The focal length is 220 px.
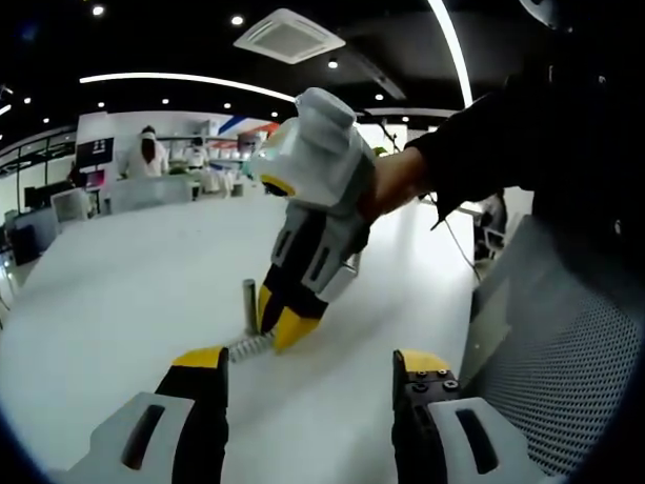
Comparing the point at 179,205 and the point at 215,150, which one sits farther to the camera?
the point at 215,150

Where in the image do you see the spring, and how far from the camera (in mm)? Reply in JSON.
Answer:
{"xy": [250, 347], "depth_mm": 177}

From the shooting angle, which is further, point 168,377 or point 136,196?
point 136,196

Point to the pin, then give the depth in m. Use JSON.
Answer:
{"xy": [250, 303], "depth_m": 0.186}

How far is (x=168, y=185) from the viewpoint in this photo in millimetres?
965

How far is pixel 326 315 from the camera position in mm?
247

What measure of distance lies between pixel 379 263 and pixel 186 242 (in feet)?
1.357

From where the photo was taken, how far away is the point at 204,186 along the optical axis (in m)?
2.522

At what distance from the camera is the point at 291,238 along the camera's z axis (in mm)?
194

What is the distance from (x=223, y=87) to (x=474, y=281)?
194.16 inches

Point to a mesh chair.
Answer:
(571, 345)

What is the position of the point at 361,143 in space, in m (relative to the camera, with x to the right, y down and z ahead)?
(0.027, -0.067, 0.139)

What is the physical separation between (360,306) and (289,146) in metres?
0.211

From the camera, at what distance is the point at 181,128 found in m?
3.487

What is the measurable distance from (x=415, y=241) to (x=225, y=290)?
50.8 cm

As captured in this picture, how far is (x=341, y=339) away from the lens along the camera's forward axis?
0.680ft

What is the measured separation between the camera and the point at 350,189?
0.474ft

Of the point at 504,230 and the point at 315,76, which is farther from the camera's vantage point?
the point at 315,76

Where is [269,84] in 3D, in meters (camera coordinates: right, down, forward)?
(-0.970, -2.995, 3.374)

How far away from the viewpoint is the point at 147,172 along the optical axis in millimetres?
1632
